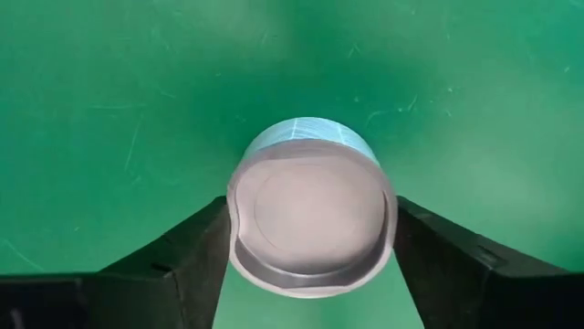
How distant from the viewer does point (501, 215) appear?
5.61 inches

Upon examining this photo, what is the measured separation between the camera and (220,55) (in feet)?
0.406

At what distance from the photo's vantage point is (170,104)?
134mm

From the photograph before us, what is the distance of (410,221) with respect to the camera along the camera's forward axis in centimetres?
9.1

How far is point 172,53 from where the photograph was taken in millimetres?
125

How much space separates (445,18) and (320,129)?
0.063 metres

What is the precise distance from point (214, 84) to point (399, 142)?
0.279 feet

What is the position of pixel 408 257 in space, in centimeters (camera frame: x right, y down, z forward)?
(3.7, 2.9, 9.3)

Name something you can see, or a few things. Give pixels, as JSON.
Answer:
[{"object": "mat", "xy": [109, 109]}]

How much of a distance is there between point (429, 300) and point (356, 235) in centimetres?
3.3

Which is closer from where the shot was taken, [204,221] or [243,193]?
[204,221]

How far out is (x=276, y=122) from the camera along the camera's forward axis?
0.436 ft

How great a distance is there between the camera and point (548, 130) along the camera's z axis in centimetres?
12.3

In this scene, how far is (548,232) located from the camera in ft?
0.470

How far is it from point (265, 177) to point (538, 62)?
113mm

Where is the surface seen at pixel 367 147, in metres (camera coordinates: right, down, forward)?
(0.029, -0.007, 0.116)

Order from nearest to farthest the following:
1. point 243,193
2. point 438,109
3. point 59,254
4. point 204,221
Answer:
point 204,221 → point 243,193 → point 438,109 → point 59,254

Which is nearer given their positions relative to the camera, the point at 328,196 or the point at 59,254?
the point at 328,196
